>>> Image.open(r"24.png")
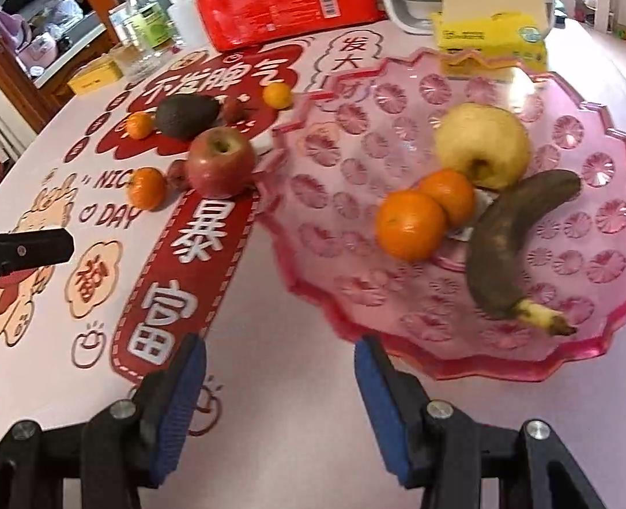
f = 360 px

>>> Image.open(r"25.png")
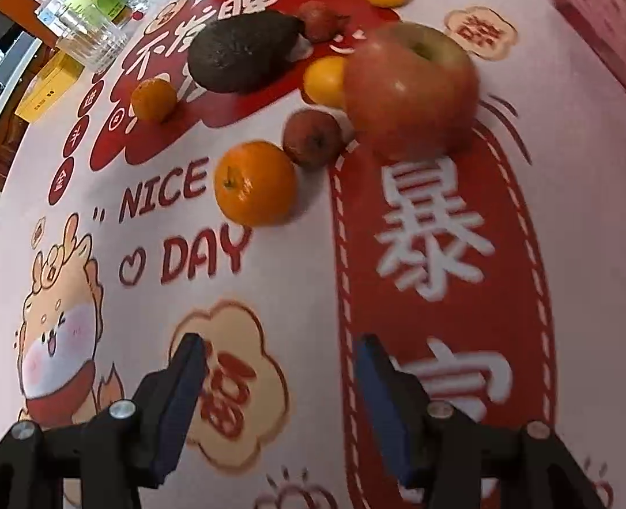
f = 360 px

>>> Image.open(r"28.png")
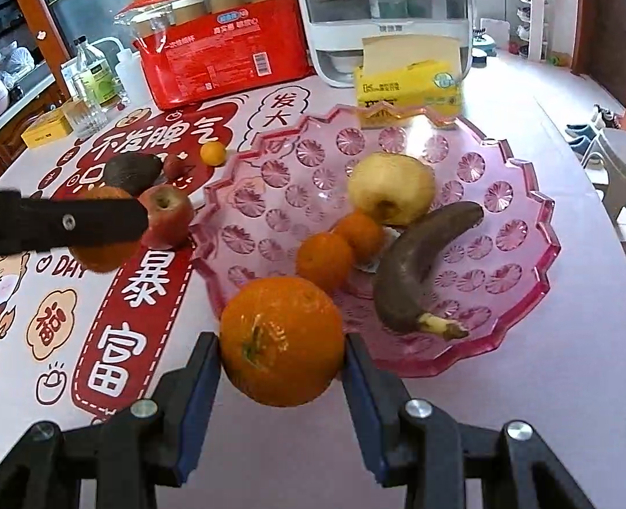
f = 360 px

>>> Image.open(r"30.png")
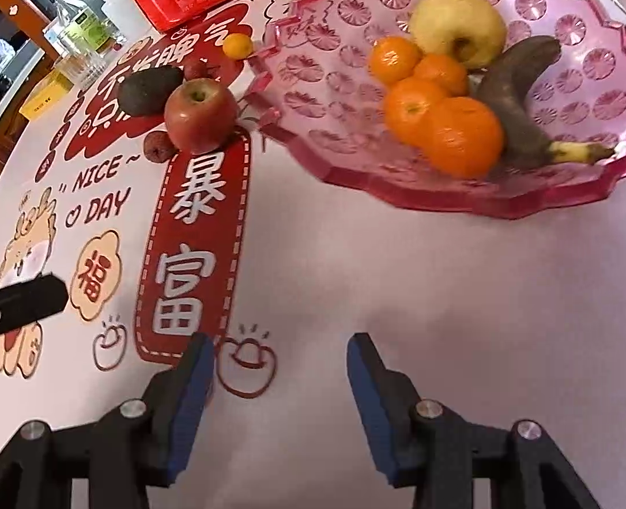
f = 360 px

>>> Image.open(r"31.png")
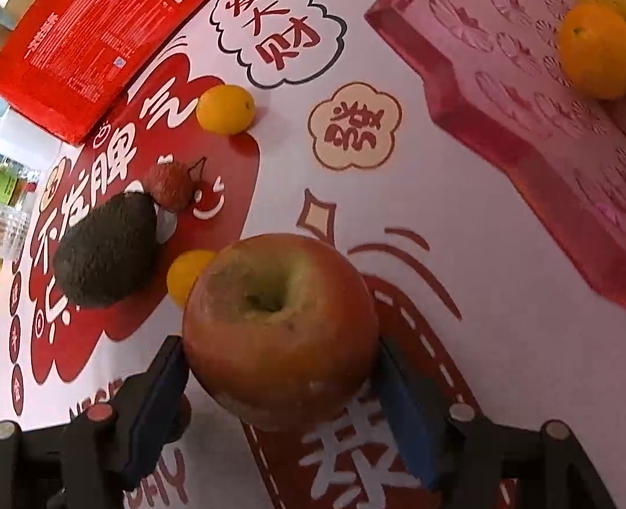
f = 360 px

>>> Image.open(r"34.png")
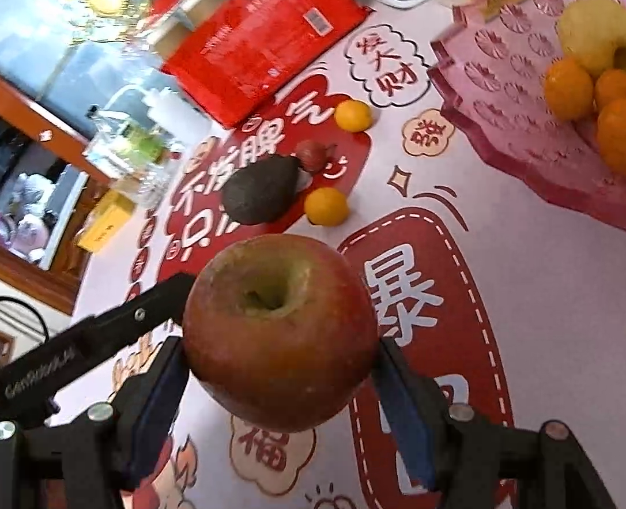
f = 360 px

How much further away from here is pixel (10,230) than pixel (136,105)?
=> Depth difference is 67.0 centimetres.
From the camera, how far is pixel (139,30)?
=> Around 38.9 centimetres.
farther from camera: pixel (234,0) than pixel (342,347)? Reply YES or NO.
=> YES
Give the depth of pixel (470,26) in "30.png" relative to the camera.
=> 18.4 centimetres or so.
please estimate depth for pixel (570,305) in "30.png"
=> It's 15.6 centimetres away.
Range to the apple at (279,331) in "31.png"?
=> Somewhere near 9.3 centimetres.
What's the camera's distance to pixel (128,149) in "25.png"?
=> That's 28.0 centimetres.
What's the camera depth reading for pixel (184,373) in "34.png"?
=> Estimated at 10.5 centimetres.
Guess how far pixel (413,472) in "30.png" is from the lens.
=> Approximately 6.6 centimetres.
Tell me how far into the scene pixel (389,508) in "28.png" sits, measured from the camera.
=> Depth: 17.5 centimetres.
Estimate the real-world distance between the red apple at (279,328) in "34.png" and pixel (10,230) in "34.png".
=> 186.5 centimetres or so.
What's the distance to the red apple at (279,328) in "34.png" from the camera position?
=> Estimated at 9.3 centimetres.
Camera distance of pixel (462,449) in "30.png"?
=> About 6.5 centimetres from the camera.
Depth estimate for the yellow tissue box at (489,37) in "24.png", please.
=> About 29.5 centimetres.
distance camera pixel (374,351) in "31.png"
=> It's roughly 10.6 centimetres from the lens.
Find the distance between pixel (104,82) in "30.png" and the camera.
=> Roughly 49.2 centimetres from the viewpoint.
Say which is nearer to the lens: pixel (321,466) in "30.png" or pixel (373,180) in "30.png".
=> Should be pixel (373,180) in "30.png".
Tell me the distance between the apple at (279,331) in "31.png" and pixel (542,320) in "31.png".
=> About 9.3 centimetres.
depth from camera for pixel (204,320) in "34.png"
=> I'd say 9.8 centimetres.
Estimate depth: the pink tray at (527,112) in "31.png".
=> 8.6 centimetres or so.
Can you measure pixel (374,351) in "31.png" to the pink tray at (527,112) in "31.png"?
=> It's about 8.8 centimetres.
